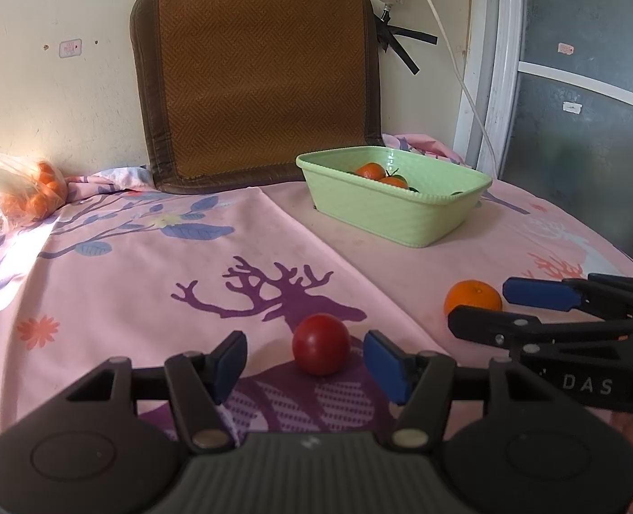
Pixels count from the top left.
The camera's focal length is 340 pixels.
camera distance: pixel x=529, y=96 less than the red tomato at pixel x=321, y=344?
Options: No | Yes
No
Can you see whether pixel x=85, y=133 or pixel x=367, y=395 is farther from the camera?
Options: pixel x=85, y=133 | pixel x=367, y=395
pixel x=85, y=133
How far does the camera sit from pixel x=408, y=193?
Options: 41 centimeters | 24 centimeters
24 centimeters
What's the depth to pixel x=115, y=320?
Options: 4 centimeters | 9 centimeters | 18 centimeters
18 centimeters
